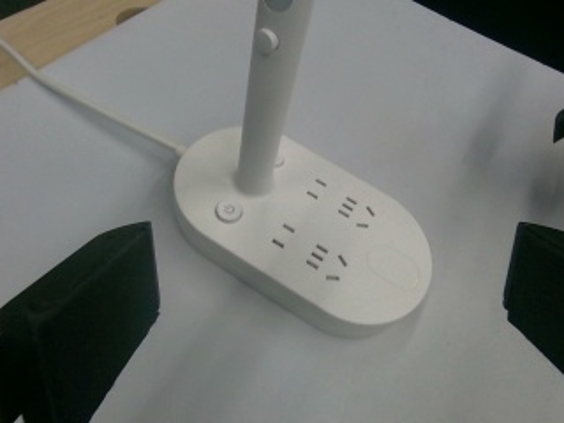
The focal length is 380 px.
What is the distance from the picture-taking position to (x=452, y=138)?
35.2 centimetres

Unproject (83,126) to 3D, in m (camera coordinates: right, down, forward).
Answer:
(-0.148, -0.064, 0.290)

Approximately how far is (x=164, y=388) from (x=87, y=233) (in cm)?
10.9

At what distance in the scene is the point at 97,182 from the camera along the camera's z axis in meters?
0.267

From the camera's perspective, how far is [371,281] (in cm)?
22.7

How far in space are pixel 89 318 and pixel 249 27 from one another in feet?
1.247

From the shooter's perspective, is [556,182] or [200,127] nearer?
[200,127]

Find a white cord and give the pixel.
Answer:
(55,87)

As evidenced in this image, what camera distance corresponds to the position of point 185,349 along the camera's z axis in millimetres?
220

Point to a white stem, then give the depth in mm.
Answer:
(268, 97), 178 mm

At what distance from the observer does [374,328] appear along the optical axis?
8.77 inches

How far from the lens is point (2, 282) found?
0.224 m

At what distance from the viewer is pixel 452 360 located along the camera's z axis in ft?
0.794

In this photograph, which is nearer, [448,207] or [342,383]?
[342,383]

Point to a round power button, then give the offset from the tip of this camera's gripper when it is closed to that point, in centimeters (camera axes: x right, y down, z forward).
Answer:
[226,212], offset (-4.7, -0.7, 12.1)

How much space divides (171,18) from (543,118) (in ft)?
1.293

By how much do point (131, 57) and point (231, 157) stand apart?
6.28 inches

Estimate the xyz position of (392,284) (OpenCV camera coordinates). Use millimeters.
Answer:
(67, 44, 228)

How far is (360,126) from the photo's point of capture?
34.0 centimetres

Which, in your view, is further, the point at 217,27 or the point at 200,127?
the point at 217,27
